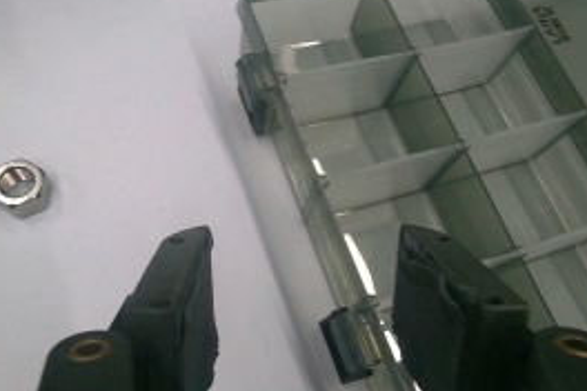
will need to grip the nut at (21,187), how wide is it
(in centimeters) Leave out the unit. 2.5
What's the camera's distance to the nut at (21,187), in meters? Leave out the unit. 0.208
